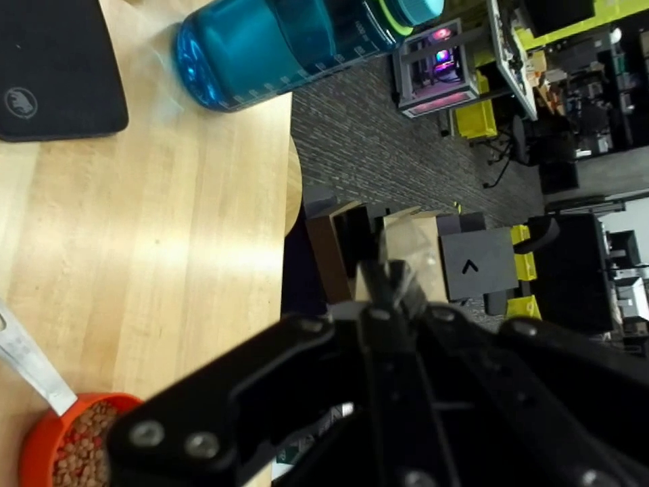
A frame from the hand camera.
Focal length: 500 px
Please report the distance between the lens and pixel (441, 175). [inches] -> Close to 142 inches.
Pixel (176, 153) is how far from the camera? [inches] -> I'd say 16 inches.
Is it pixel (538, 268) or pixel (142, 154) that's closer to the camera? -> Pixel (142, 154) is closest.
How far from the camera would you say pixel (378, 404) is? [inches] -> Looks like 3 inches.
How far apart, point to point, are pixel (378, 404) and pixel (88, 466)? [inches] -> Estimated: 2 inches.
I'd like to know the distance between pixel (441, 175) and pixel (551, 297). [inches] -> About 58 inches apart.
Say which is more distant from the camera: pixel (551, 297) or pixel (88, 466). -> The farther one is pixel (551, 297).
